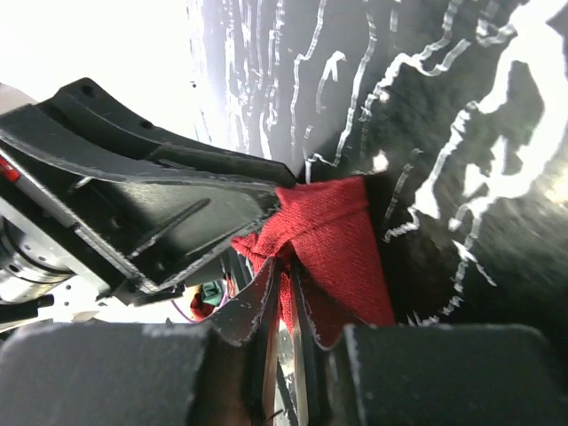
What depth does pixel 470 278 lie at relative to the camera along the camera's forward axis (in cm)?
7.6

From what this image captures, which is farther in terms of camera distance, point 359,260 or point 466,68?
point 359,260

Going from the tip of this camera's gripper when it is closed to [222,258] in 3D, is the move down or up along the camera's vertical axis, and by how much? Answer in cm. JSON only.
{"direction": "down", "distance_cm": 3.3}

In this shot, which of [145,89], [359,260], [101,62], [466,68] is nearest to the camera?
[466,68]

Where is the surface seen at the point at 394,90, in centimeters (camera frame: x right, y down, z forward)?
(2.7, -3.2, 8.7)

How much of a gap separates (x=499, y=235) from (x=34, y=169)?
0.166 metres

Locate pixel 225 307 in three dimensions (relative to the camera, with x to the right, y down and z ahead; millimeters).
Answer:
(-16, 23, 89)

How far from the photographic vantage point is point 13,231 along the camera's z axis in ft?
0.586

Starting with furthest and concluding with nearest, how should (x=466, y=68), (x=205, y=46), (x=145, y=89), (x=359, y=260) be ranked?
(x=145, y=89) → (x=205, y=46) → (x=359, y=260) → (x=466, y=68)

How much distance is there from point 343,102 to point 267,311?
7.0 centimetres

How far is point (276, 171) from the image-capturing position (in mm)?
163

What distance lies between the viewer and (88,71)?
50.7 cm

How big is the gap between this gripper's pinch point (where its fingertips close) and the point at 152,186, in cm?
6.7

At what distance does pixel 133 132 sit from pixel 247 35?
0.298 feet

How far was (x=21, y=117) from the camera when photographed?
14.0 centimetres

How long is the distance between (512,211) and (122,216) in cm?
15.9

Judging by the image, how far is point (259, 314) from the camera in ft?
0.280

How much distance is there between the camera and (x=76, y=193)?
0.153 meters

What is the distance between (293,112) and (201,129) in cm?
41.6

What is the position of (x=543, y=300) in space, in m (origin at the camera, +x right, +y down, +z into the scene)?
(0.045, 0.015, 0.060)

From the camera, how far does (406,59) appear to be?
0.265ft

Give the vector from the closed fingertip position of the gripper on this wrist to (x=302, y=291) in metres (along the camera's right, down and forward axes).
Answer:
(0.006, 0.002, -0.048)

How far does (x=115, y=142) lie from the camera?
6.56 inches

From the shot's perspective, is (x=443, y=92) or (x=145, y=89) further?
(x=145, y=89)

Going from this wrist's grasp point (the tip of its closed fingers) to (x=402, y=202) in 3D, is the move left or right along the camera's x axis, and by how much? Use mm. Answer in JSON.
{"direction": "right", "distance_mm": 33}

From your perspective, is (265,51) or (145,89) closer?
(265,51)

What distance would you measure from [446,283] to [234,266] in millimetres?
359
